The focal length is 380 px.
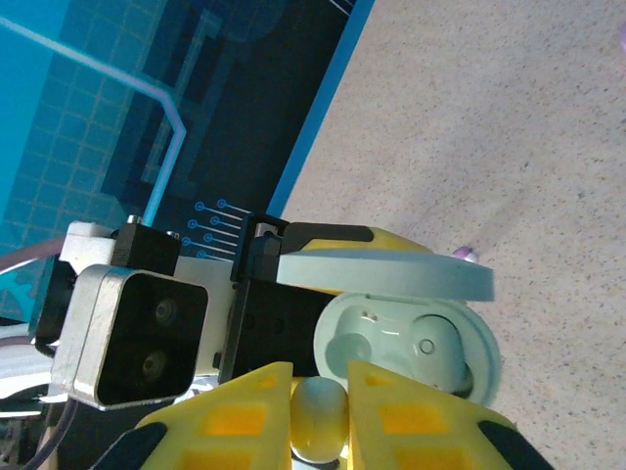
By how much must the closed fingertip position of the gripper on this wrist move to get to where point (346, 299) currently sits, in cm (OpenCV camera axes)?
(0.9, -1.5, 3.5)

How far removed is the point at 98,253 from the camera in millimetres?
139

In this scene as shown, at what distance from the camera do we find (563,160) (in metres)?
0.372

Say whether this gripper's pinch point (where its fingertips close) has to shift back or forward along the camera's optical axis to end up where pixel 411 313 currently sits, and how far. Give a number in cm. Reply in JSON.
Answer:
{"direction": "forward", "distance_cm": 2.3}

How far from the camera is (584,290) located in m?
0.333

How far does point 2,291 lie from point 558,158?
2.604 ft

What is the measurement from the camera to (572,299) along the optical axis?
338 millimetres

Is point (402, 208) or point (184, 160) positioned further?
point (184, 160)

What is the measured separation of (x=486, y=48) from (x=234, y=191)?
48.6cm

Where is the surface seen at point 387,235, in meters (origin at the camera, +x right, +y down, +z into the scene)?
(0.026, -0.001, 0.138)

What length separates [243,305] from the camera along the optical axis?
0.160 m

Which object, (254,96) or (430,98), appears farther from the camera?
(254,96)

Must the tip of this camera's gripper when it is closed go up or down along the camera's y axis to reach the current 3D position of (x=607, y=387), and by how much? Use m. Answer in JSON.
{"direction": "down", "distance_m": 0.085}

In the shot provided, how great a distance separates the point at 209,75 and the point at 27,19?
250 mm

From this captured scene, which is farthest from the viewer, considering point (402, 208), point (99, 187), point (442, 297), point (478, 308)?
point (99, 187)

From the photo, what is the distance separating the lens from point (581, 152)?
0.362 meters

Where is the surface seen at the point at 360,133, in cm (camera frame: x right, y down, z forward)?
(7.4, -16.9, 61.6)

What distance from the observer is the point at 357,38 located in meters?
0.690

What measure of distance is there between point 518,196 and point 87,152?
611 mm

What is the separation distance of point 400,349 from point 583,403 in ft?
0.980

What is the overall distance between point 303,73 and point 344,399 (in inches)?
29.14

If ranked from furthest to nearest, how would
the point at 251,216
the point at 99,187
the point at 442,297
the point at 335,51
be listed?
the point at 335,51
the point at 99,187
the point at 251,216
the point at 442,297

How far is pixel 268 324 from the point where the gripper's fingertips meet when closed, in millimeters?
74

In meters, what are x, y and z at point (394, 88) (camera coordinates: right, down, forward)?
(0.122, -0.228, 0.579)

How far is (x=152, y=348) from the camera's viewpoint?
12.4 cm

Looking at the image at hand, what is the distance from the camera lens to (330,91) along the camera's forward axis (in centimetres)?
71.8

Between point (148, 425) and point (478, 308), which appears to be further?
point (478, 308)
